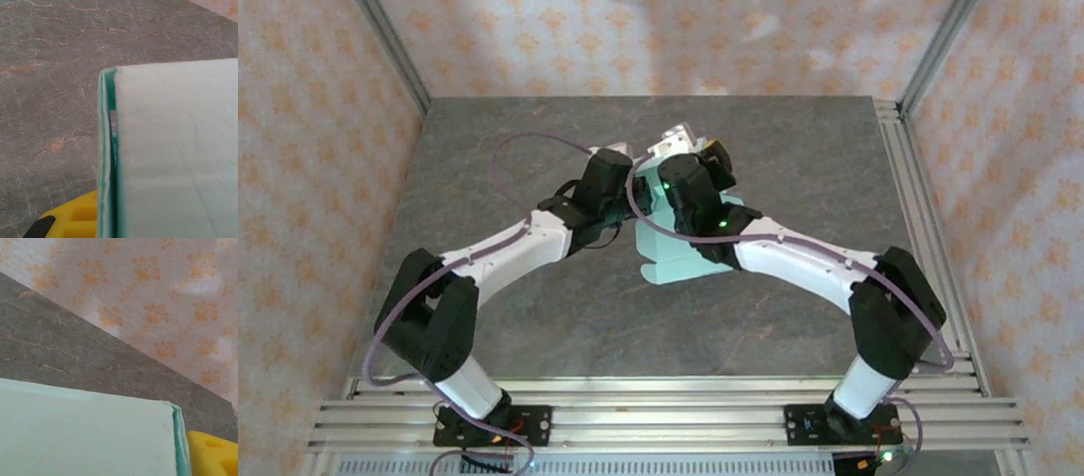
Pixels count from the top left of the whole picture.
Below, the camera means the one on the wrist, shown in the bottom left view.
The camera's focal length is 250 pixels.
| L/R of the paper box @ (51,441) w.r.t. gripper | Left. |
| depth reading for the paper box @ (51,441) | 7 cm. |
| Image up/down needed from the gripper axis for the paper box @ (51,441) | Up. |
